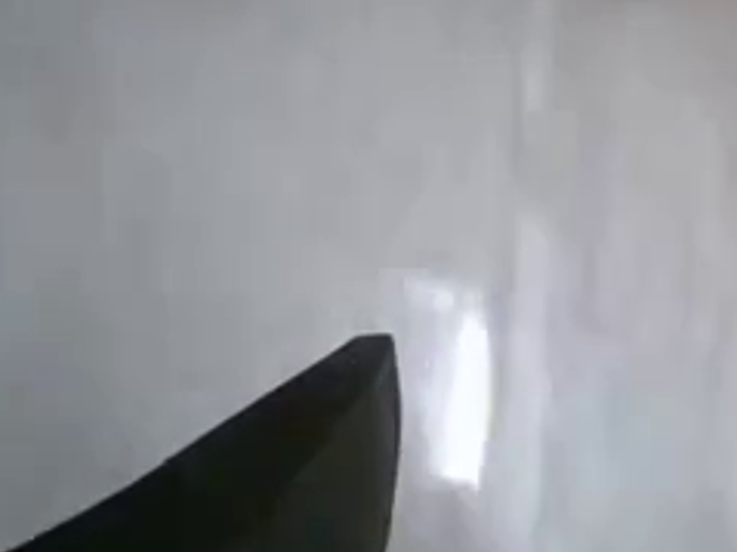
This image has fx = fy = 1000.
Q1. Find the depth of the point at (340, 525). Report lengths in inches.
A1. Roughly 3.4 inches.

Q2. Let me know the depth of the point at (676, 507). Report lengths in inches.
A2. That's 10.6 inches.

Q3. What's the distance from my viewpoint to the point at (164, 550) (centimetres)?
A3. Close to 6.6 centimetres.

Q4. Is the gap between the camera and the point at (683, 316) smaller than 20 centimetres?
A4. no

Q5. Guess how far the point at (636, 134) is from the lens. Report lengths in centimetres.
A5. The camera is 28.8 centimetres from the point at (636, 134).

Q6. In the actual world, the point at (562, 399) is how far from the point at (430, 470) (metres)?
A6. That's roughly 0.041 metres.

